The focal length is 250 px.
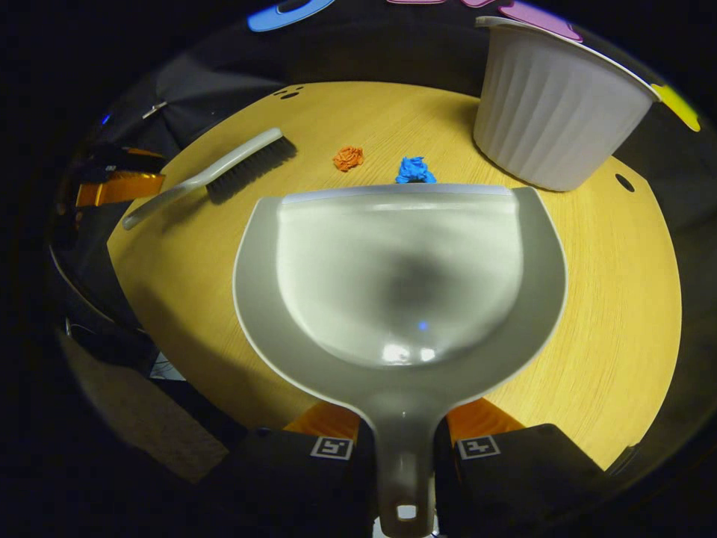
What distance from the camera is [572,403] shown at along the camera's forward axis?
12.2 cm

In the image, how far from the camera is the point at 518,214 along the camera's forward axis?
147 millimetres

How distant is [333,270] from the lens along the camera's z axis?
6.66 inches

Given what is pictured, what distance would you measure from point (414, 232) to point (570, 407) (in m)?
0.245

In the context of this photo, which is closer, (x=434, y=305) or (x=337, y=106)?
(x=434, y=305)

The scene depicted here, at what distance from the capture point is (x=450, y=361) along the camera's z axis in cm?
12.9

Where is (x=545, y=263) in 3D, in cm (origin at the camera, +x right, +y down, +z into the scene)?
(11.9, -0.5, 11.9)

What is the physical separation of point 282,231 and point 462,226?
0.138 m

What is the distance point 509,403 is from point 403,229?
0.190 metres

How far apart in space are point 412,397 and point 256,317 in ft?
0.336

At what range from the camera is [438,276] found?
15.4 centimetres

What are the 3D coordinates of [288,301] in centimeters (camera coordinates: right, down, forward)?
(-5.1, 2.6, 16.8)

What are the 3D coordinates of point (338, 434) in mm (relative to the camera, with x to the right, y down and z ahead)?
(-13, 78, 78)

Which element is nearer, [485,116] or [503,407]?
[503,407]

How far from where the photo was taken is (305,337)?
154mm

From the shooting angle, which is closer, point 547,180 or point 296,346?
point 296,346

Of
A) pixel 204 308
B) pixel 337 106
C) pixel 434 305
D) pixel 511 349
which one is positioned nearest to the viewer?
pixel 511 349

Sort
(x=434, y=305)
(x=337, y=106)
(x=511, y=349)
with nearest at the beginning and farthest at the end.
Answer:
(x=511, y=349), (x=434, y=305), (x=337, y=106)

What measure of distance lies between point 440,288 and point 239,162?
306 millimetres

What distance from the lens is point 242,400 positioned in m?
0.184

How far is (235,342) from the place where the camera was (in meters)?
0.210

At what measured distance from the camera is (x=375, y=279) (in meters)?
0.163

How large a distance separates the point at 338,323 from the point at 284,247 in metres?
0.078
